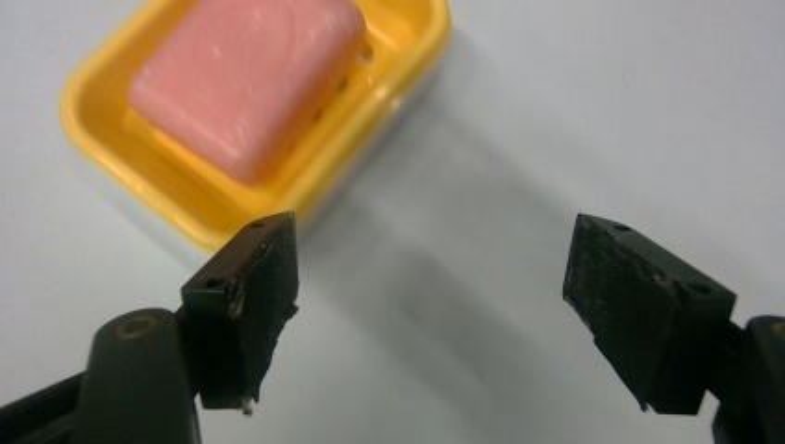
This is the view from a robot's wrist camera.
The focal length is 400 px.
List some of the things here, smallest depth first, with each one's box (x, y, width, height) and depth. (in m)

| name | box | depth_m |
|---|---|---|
| pink soap bar | [130, 0, 235, 183] | 0.135 |
| yellow plastic soap dish | [61, 0, 389, 252] | 0.169 |

